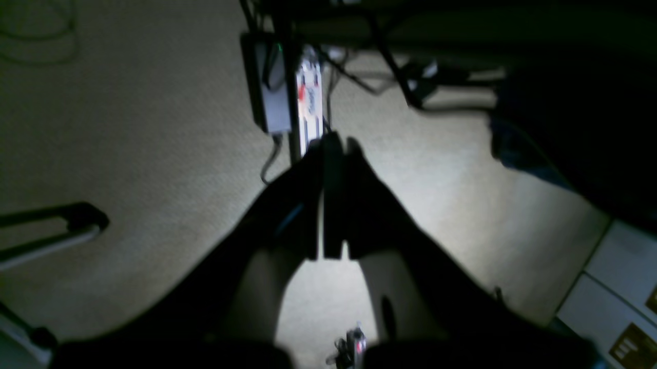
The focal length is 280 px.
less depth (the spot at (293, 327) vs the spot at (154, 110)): The spot at (154, 110).
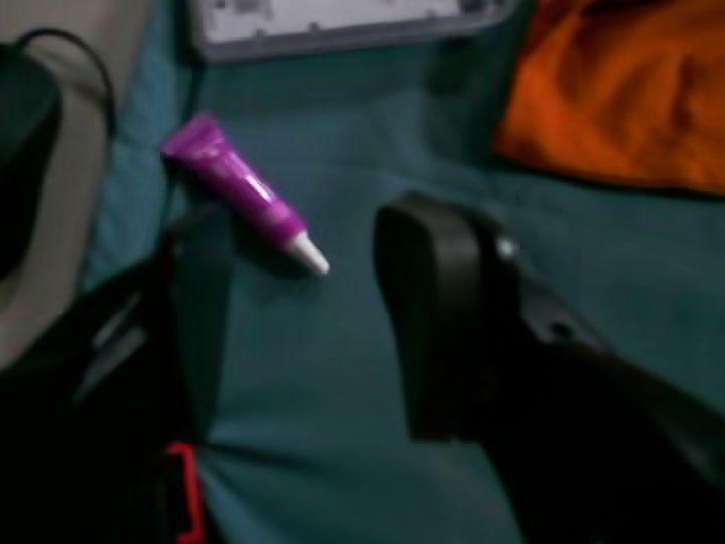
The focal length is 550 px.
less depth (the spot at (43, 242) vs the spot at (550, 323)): The spot at (550, 323).
